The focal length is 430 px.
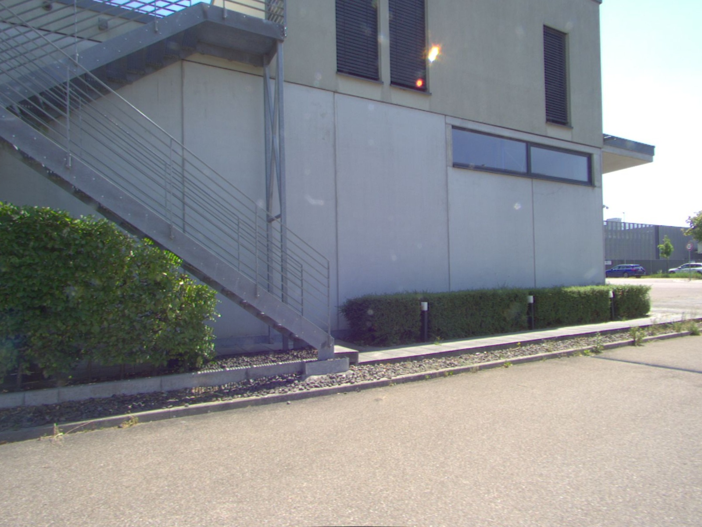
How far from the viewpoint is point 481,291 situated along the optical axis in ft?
29.1

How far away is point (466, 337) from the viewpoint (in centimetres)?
859

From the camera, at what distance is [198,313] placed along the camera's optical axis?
17.2 feet

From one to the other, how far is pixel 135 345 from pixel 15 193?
3.09 metres

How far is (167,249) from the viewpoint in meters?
5.70

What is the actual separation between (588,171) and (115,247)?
12.9 meters

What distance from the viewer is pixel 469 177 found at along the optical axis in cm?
1032

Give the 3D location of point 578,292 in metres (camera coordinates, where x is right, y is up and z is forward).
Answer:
(5.41, -0.66, 10.14)

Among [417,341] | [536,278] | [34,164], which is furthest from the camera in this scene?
[536,278]

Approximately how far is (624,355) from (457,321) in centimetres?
301

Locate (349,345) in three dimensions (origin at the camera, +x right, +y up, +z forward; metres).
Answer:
(-0.02, -1.45, 7.93)

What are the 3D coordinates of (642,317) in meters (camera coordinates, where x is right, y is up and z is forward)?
(7.87, -1.40, 11.47)

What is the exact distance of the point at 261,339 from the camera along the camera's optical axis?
784 centimetres

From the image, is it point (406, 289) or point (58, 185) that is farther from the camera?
point (406, 289)

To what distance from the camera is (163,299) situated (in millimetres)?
5042

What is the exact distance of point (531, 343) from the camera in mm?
7942

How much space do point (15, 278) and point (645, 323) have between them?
1218 centimetres

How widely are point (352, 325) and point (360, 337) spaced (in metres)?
0.27

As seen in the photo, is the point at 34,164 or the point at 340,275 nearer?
the point at 34,164

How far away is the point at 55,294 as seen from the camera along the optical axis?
4.56 meters

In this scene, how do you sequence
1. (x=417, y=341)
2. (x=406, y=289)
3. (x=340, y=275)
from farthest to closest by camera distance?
(x=406, y=289) > (x=340, y=275) > (x=417, y=341)

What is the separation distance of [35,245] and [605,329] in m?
10.2

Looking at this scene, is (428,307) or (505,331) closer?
(428,307)
